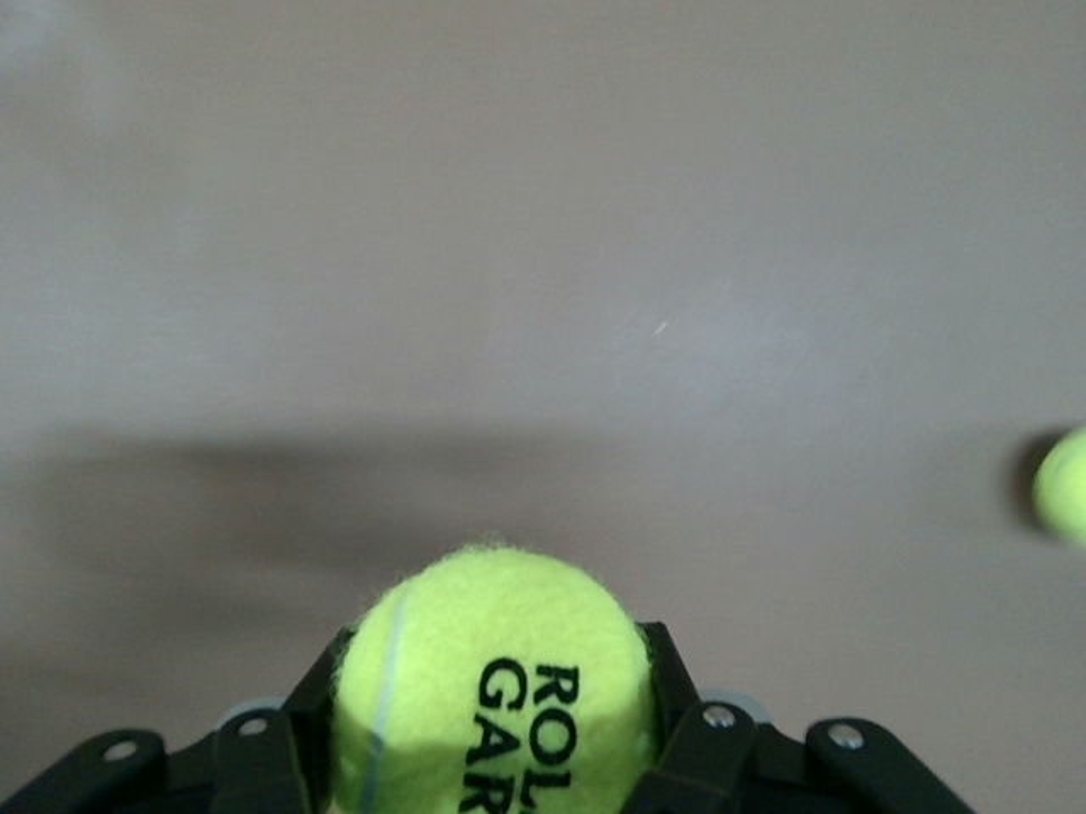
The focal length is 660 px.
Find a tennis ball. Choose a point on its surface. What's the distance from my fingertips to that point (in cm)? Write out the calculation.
Where the fingertips would meet: at (503, 648), depth ~ 16.4 cm
Tennis ball: at (492, 694), depth ~ 11.2 cm
Ahead = object depth - fingertip depth = 11.2 - 16.4 = -5.2 cm
Right of the fingertips ~ 0.2 cm
Down from the fingertips ~ -1.1 cm
Total distance = sqrt(ahead**2 + right**2 + down**2) = sqrt((-5.2)**2 + 0.2**2 + (-1.1)**2) = 5.3 cm
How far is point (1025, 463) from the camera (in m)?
0.390
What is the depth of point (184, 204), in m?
0.432
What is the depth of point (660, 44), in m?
0.405
